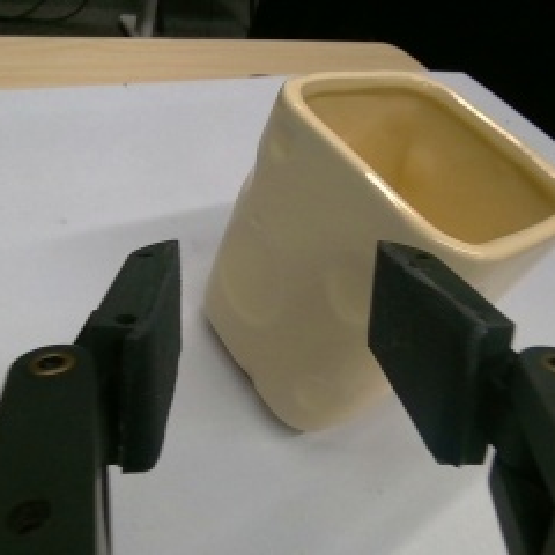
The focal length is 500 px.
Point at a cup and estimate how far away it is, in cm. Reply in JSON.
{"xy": [357, 190], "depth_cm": 13.0}
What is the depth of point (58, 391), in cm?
6.6
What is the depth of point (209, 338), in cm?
21.4
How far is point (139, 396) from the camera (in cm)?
7.7
